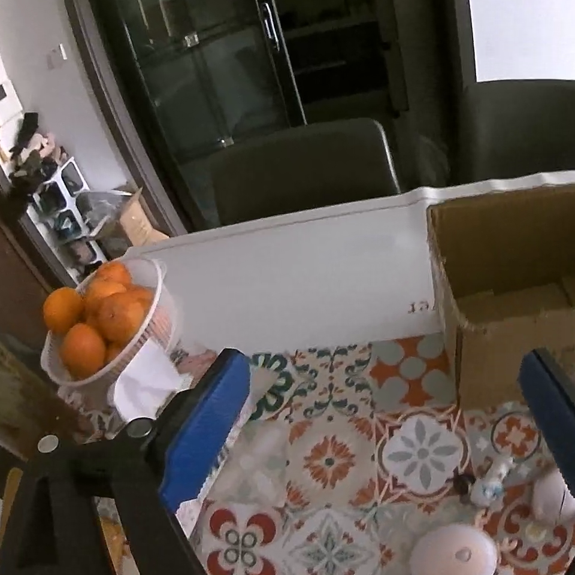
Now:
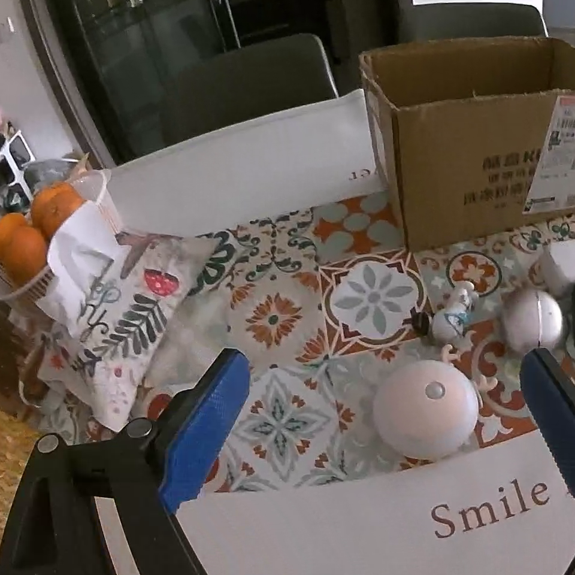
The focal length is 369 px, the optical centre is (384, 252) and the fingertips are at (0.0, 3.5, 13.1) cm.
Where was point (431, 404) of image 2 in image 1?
[459, 565]
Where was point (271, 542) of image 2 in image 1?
out of view
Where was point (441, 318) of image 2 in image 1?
[478, 490]
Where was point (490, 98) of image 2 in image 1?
[556, 313]
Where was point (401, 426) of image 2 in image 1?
out of view
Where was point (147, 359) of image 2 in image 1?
[210, 483]
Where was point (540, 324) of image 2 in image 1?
[563, 497]
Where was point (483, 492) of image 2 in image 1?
out of view
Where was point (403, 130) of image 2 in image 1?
[468, 347]
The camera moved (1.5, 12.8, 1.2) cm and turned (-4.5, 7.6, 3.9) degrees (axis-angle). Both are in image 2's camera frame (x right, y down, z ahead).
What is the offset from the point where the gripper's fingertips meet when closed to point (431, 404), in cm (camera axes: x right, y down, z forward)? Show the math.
Same point in image 1: (459, 565)
Lens distortion: too large to triangulate
Depth: about 22.2 cm
Right of the camera: about 3.0 cm
Down from the camera: about 9.7 cm
Offset = (right, down, depth) - fingertips = (3.0, 9.7, 22.2) - (0.0, 3.5, 13.1) = (3.0, 6.2, 9.1) cm
Is that point where the fingertips would close? no
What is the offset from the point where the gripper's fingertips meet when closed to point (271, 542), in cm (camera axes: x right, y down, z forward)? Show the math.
Same point in image 1: out of view, so can't triangulate
Depth: about 18.9 cm
Right of the camera: about -7.9 cm
Down from the camera: about 20.2 cm
Offset = (right, down, depth) - fingertips = (-7.9, 20.2, 18.9) - (0.0, 3.5, 13.1) = (-7.9, 16.7, 5.8) cm
Is that point where the fingertips would close? no
